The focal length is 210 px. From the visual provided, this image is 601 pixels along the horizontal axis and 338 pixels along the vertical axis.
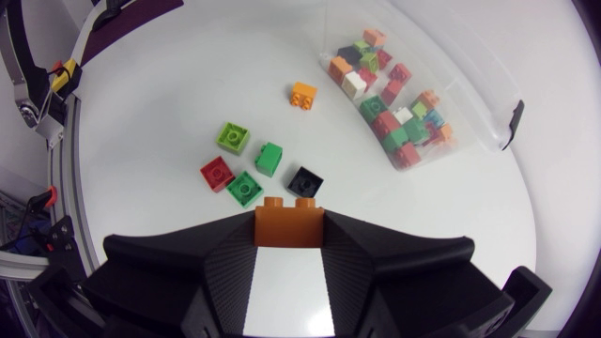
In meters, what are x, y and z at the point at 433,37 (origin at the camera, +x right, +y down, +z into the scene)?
(0.407, -0.349, 0.441)

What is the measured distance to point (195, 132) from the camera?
0.919ft

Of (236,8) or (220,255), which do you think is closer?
(220,255)

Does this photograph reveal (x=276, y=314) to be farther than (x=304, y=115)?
No

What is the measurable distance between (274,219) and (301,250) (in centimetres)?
16.7

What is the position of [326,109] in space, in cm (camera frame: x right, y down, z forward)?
(5.1, -7.3, 31.0)

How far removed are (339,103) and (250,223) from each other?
0.272m

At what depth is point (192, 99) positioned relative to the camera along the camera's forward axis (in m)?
0.300

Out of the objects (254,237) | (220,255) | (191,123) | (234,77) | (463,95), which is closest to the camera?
(220,255)

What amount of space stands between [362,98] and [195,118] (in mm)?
244

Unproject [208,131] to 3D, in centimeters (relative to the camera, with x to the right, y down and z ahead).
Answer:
(-11.8, -3.7, 28.2)

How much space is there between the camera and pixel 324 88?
0.324 m

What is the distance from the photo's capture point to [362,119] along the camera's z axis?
0.309 metres

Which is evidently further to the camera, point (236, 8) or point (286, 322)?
point (236, 8)

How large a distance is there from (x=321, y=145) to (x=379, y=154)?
8.8 centimetres

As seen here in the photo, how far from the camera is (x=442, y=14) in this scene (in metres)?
0.368

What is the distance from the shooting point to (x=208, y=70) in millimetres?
322

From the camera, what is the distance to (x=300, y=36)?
1.208ft

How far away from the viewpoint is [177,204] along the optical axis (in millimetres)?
244

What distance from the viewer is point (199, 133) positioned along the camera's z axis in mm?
280

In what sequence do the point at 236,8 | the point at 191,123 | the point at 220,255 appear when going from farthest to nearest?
the point at 236,8
the point at 191,123
the point at 220,255

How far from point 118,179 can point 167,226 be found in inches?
4.59

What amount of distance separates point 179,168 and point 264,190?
12.0 centimetres
